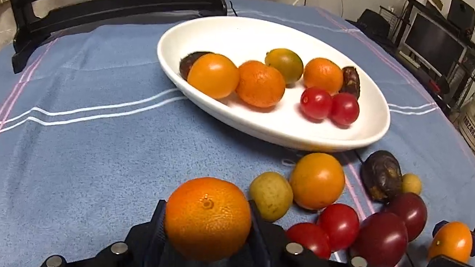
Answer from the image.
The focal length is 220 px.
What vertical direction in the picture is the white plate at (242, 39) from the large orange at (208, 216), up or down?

up

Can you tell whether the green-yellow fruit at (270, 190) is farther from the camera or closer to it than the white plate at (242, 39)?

closer

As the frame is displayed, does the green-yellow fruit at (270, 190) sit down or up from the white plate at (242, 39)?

down

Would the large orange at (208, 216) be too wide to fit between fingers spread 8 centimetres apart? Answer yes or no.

no

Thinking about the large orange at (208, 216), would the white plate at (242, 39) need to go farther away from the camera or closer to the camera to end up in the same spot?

closer

